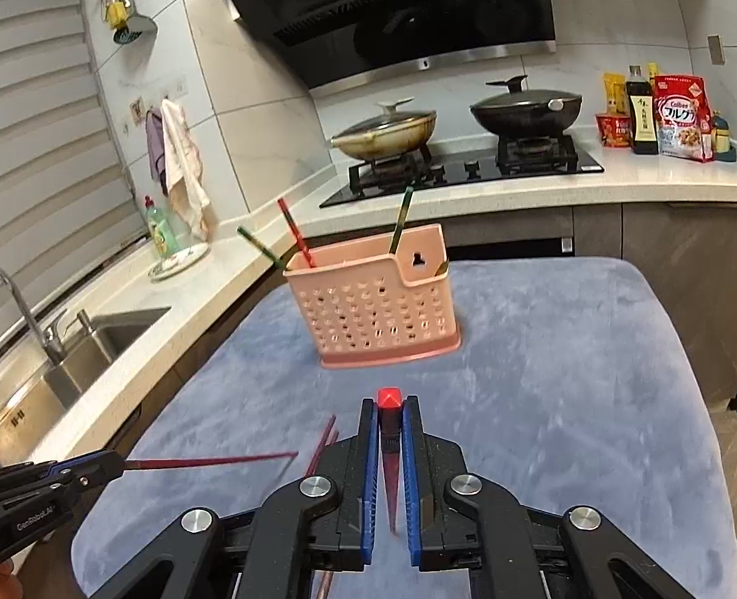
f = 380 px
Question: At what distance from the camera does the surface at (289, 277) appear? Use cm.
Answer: ~44.1 cm

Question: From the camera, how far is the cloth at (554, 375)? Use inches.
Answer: ~14.8 in

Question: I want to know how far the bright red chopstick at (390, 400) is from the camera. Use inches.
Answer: ~4.8 in

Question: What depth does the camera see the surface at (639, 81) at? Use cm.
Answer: ~73.2 cm

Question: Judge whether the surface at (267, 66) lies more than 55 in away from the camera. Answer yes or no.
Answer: no

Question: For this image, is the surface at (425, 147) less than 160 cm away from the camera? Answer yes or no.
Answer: yes

